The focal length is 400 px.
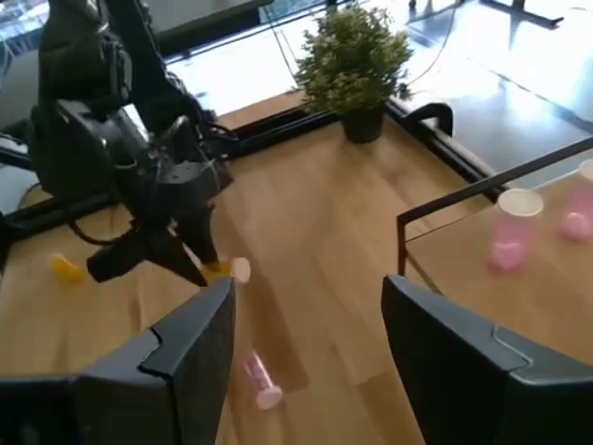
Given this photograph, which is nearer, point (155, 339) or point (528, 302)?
point (155, 339)

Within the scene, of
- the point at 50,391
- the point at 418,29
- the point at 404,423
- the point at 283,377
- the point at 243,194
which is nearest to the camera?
the point at 50,391

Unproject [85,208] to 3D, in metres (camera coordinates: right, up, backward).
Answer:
(-0.378, 0.026, -0.700)

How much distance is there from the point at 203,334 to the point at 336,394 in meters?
0.376

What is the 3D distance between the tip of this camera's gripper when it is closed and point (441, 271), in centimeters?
23.2

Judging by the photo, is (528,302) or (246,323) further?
(246,323)

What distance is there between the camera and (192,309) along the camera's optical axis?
81 mm

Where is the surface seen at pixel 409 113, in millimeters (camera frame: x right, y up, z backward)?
(193, 187, -696)

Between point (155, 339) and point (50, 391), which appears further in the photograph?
point (155, 339)

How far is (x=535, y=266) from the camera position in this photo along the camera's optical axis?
30.4cm

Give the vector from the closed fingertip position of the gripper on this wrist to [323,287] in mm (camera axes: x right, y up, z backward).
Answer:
(27, -62, -393)

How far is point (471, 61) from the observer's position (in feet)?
8.432

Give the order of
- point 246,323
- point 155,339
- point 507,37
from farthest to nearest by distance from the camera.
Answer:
1. point 507,37
2. point 246,323
3. point 155,339

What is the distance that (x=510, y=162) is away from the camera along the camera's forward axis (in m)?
1.864

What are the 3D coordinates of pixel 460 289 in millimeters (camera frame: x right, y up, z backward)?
(120, -50, -301)

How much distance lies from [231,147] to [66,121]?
0.441 meters

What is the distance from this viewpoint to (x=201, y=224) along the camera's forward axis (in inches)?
16.97

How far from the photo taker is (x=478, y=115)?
216.6 centimetres

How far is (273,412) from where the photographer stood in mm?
405

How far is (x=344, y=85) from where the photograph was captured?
565 mm

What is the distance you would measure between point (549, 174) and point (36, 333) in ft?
2.061

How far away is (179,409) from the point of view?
59 mm

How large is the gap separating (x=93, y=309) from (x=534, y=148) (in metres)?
1.995

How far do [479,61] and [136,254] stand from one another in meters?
2.746

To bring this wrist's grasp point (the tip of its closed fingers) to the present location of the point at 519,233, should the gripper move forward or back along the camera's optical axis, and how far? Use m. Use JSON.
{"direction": "forward", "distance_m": 0.171}

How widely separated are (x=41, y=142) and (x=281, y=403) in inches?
12.90

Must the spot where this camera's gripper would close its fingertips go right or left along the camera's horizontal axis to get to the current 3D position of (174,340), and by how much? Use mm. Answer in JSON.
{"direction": "left", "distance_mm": 26}
